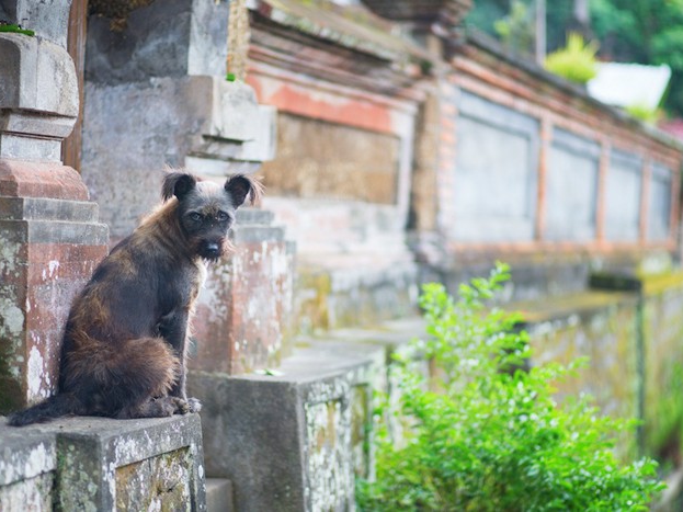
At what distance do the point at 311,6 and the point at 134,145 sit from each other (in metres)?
2.49

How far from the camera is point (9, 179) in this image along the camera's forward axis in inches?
147

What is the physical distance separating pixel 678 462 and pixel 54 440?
978 cm

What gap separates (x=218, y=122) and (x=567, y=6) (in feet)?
74.7

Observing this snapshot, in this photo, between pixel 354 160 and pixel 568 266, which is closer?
pixel 354 160

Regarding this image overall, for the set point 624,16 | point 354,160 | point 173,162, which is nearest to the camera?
point 173,162

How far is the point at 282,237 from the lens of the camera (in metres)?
5.43

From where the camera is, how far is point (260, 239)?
521 cm

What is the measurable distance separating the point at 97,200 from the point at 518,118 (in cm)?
638

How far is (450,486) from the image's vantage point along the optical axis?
5.49m

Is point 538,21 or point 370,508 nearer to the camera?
point 370,508

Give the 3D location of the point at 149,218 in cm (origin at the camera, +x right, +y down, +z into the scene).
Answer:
(-76, -15, 419)

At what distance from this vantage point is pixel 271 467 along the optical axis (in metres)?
4.85

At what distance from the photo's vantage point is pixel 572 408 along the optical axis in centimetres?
563

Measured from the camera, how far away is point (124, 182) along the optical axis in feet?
16.9

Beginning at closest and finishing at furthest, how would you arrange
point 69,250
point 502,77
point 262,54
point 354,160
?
1. point 69,250
2. point 262,54
3. point 354,160
4. point 502,77

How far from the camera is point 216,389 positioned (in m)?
4.95

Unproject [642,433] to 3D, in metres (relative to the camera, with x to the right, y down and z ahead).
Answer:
(3.25, 1.91, 11.39)

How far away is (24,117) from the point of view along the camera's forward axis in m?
3.81

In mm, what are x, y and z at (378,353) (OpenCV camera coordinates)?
(216, 566, 6119)

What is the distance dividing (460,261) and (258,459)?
4.50 meters

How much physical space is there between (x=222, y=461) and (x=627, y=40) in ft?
78.4

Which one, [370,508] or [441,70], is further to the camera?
[441,70]
